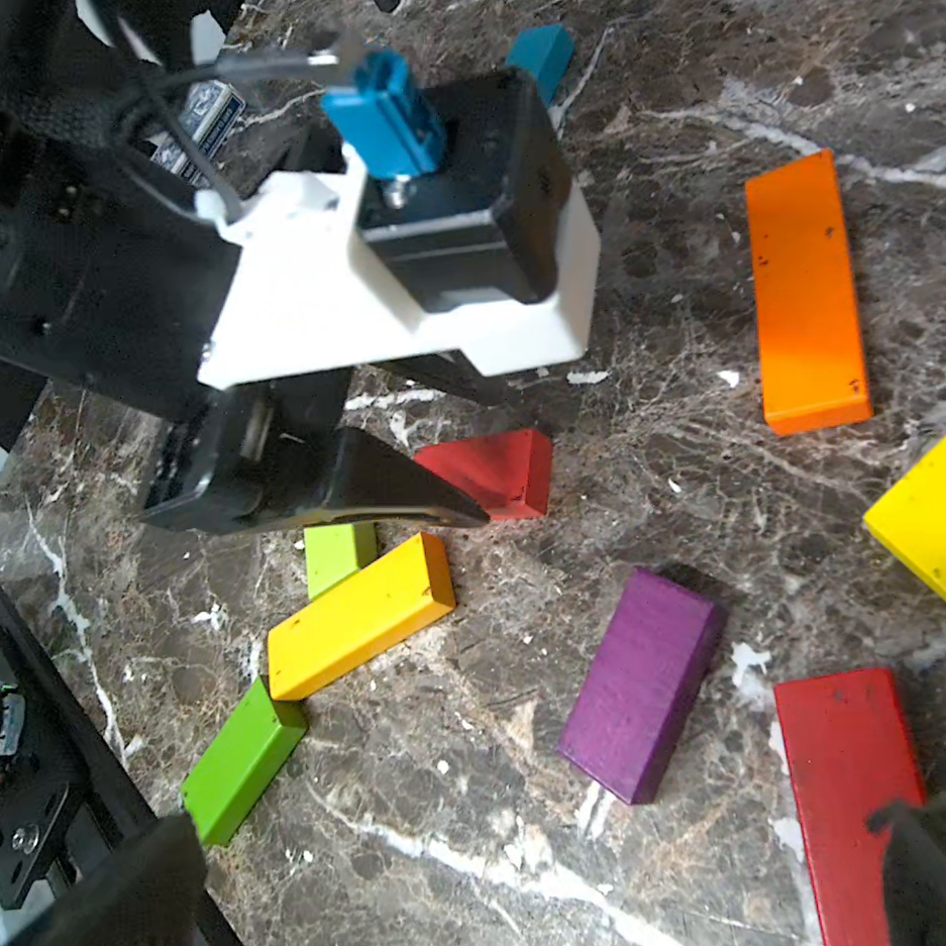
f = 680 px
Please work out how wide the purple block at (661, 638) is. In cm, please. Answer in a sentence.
The purple block at (661, 638) has a width of 3.1 cm.

